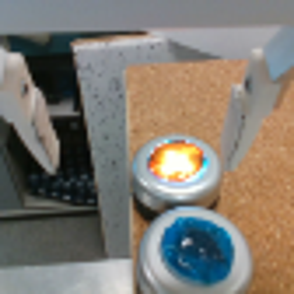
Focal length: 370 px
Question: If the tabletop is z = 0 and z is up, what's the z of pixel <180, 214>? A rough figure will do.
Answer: It's 40 mm up.

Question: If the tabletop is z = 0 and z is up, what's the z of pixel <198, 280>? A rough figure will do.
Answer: It's 41 mm up.

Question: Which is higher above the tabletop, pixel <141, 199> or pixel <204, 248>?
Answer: Pixel <204, 248> is higher.

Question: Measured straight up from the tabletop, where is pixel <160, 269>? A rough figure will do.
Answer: Its height is 40 mm.

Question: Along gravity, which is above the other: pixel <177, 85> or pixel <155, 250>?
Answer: It's pixel <155, 250>.

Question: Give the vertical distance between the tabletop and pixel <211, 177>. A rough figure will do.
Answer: Its height is 36 mm.

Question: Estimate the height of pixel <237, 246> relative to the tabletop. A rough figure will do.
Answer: It's 37 mm up.

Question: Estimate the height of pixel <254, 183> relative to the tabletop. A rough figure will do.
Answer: Its height is 0 mm.

